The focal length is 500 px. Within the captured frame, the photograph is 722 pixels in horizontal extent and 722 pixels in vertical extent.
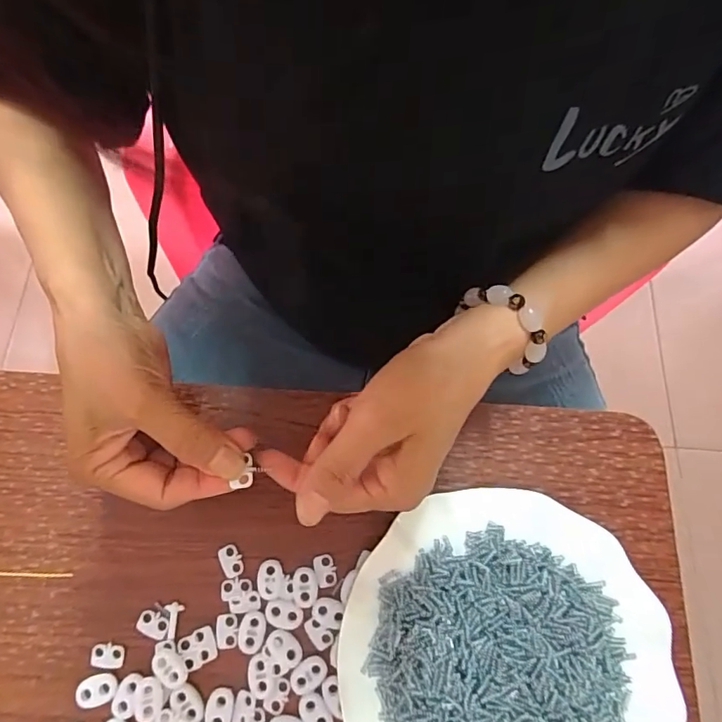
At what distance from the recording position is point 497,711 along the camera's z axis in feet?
0.894

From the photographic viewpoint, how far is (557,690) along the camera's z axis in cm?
27.9

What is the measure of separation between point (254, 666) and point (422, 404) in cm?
18.9

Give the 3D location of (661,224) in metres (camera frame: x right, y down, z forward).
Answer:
(0.179, -0.081, 0.306)

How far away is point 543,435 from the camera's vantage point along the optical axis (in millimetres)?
352

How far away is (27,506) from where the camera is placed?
31.3 centimetres

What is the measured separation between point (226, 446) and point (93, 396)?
68mm

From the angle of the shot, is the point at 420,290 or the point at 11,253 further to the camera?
the point at 11,253

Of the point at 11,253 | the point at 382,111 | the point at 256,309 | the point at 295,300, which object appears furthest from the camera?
the point at 11,253

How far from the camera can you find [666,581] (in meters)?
0.331

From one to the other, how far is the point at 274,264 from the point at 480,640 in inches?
12.46

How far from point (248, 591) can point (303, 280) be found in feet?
0.808

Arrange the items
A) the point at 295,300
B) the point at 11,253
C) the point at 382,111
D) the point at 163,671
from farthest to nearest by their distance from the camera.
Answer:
the point at 11,253 > the point at 295,300 > the point at 382,111 > the point at 163,671

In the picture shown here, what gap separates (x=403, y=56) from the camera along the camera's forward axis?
36.6 centimetres

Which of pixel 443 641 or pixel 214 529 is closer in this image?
pixel 443 641

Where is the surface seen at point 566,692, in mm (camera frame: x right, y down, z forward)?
(112, 181, 278)

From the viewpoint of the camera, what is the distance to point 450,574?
11.84 inches

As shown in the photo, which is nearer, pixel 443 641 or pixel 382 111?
pixel 443 641

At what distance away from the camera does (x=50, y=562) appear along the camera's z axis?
0.303 m

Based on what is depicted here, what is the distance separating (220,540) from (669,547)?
29.0cm

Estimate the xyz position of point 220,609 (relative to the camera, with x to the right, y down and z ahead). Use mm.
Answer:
(-86, 151, 300)

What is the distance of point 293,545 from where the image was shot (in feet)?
1.023

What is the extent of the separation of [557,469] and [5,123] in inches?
16.52
